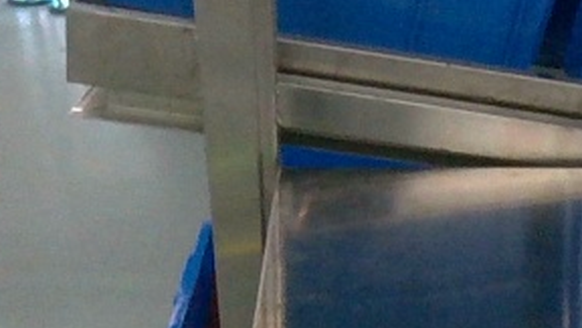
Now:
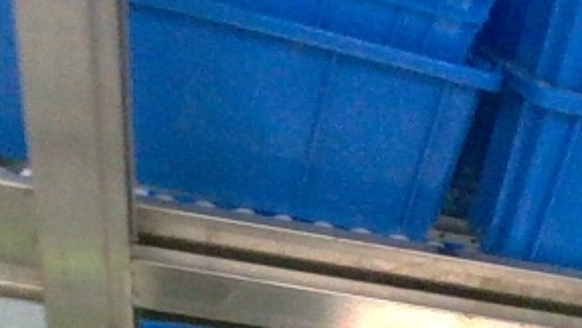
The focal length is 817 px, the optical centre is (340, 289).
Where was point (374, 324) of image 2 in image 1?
[485, 140]
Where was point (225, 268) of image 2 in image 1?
[355, 90]
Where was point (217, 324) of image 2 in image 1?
[347, 143]
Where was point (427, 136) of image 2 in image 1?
out of view
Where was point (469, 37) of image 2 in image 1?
out of view
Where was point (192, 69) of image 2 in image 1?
out of view
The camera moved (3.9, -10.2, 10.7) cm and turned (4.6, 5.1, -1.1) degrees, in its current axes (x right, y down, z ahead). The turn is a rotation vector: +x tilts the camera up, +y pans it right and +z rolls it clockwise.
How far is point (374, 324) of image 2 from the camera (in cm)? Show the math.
In image 1: (485, 140)
Lens distortion: small
Corrected for the turn = (485, 140) rotated by (-4.6, -5.1, 1.1) degrees = (412, 210)
Disparity in y = 210 - 324 = -114 px
Pixels from centre = 210 - 289 = -79 px
Depth = (focal length * move down - pixels from centre * move ahead) / disparity = (817 * (-10.2) - (-79) * 10.7) / (-114) = (-8333.4 - (-845.3)) / (-114) = -7488.1 / (-114) = 65.7 cm
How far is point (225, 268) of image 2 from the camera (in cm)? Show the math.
In image 1: (355, 90)
Lens distortion: small
Corrected for the turn = (355, 90) rotated by (-4.6, -5.1, 1.1) degrees = (286, 158)
Disparity in y = 158 - 268 = -110 px
Pixels from centre = 158 - 289 = -131 px
Depth = (focal length * move down - pixels from centre * move ahead) / disparity = (817 * (-10.2) - (-131) * 10.7) / (-110) = (-8333.4 - (-1401.7)) / (-110) = -6931.7 / (-110) = 63.0 cm
